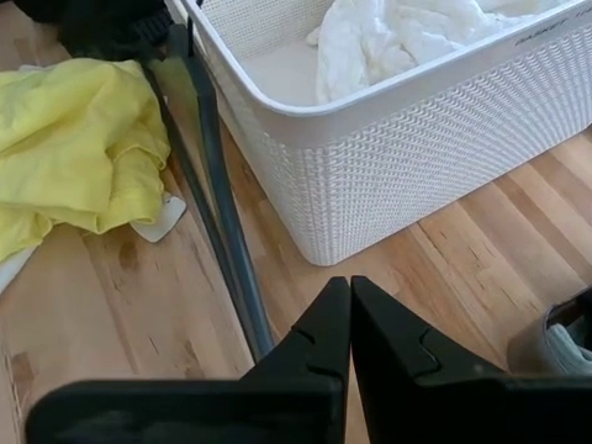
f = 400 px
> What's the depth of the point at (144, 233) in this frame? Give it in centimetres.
37.8
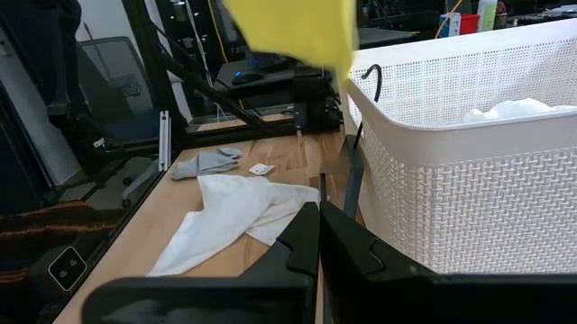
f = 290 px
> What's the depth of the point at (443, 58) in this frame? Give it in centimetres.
40.5
